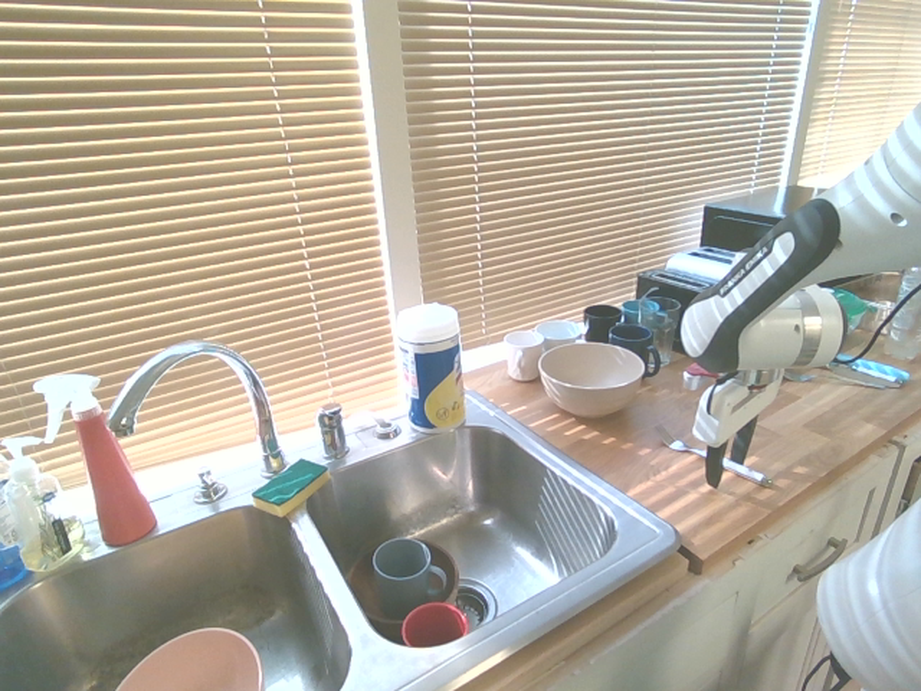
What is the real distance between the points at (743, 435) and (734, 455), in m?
0.040
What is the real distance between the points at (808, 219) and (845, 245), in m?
0.038
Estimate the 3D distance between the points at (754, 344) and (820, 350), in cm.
7.9
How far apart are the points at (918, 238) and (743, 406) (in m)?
0.372
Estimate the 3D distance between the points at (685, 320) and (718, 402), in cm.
13.8
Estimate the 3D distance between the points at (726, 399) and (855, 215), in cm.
31.5
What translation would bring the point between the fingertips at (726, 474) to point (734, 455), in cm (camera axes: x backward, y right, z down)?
-2.4, 2.5, -2.4
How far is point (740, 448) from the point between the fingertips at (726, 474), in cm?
4.9
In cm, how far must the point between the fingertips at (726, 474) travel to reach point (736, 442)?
5.3
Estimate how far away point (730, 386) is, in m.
0.757
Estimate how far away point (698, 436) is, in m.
0.765
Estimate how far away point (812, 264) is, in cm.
50.8
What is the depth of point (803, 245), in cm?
50.7
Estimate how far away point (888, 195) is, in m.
0.453
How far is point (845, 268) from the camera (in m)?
0.500
